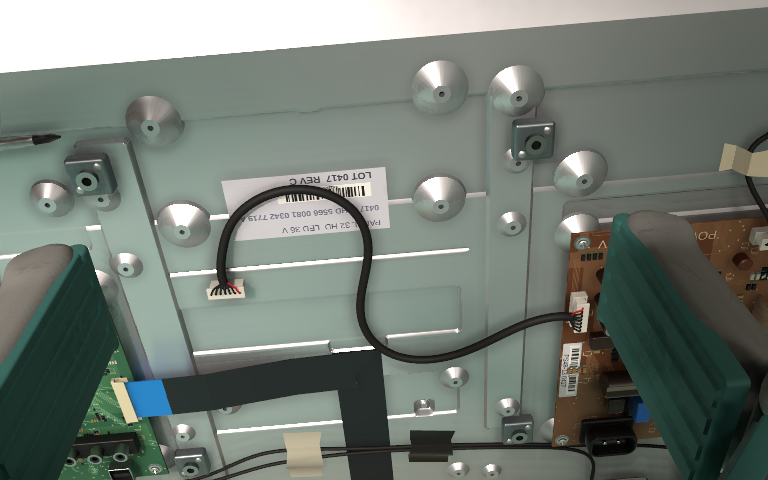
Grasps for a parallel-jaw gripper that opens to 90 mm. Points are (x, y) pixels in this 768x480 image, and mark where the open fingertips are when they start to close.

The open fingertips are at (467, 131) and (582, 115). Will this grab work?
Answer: Yes

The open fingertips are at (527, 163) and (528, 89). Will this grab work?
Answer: No

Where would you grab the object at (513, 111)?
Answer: [[478, 133], [575, 112]]

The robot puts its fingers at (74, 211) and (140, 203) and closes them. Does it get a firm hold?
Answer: No

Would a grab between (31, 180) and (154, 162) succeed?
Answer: Yes

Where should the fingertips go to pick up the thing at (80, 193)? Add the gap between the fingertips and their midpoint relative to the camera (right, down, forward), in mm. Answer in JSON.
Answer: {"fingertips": [[53, 185], [139, 179]], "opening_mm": 42, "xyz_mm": [-141, -28, 342]}

